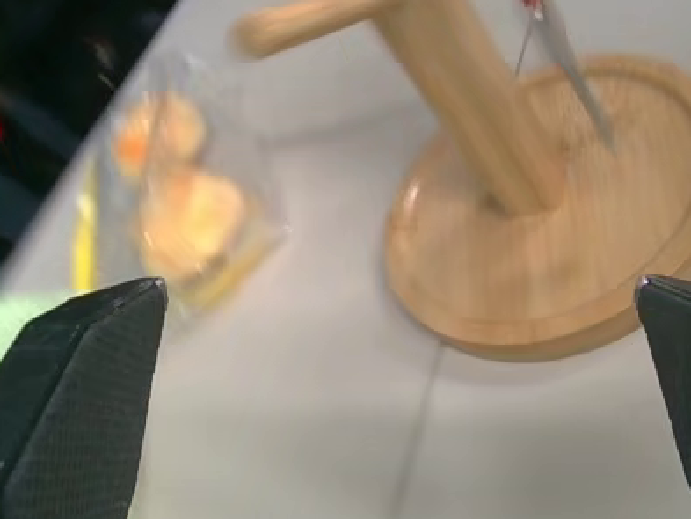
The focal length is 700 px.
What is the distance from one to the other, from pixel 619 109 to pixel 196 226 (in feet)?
0.671

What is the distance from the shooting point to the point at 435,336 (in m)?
0.252

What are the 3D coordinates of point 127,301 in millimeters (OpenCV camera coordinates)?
(-27, 5, 87)

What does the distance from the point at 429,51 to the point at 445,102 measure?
0.074 feet

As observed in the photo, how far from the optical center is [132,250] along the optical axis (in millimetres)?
352

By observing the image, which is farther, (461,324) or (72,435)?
(461,324)

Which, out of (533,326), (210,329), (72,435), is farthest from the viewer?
(210,329)

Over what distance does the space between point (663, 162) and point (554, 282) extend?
0.171 feet

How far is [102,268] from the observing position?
35.3 centimetres

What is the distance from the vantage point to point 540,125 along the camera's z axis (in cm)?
23.7

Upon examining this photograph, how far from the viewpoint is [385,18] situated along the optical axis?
0.650 feet

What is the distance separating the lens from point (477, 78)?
216mm

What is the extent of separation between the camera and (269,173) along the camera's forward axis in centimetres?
35.9

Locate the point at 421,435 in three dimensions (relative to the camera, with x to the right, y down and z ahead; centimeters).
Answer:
(2.5, 5.9, 23.2)

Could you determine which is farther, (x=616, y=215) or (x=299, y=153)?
(x=299, y=153)

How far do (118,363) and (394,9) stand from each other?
14.4cm

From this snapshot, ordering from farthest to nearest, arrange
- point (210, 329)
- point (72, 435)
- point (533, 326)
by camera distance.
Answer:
point (210, 329) > point (533, 326) > point (72, 435)

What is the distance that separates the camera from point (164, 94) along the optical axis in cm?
41.7

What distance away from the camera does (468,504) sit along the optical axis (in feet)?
0.684

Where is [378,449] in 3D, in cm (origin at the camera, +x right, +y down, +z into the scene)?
(1.1, 6.5, 23.9)

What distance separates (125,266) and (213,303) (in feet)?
0.173

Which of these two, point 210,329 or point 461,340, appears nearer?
point 461,340

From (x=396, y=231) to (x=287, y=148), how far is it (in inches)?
4.39
